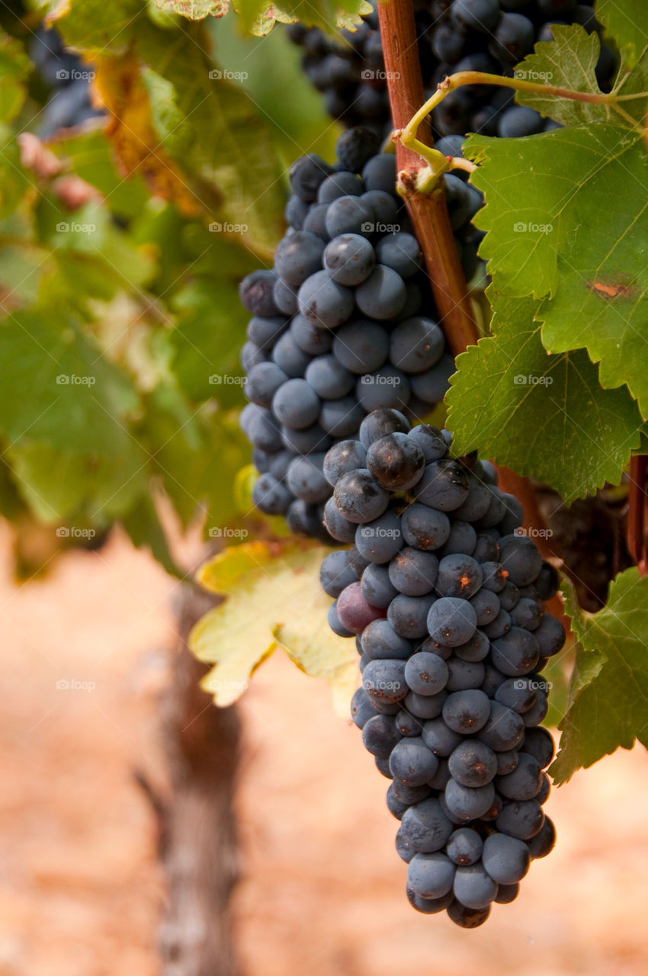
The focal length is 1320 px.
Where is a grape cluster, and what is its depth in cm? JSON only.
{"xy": [446, 659], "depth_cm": 34.7}
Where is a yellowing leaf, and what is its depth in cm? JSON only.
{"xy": [269, 619], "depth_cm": 44.9}
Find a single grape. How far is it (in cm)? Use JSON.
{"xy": [396, 462], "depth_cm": 33.7}
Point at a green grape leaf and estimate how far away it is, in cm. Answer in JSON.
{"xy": [540, 407], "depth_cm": 37.2}
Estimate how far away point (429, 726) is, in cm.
34.8
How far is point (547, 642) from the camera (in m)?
0.359
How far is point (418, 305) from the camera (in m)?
0.387
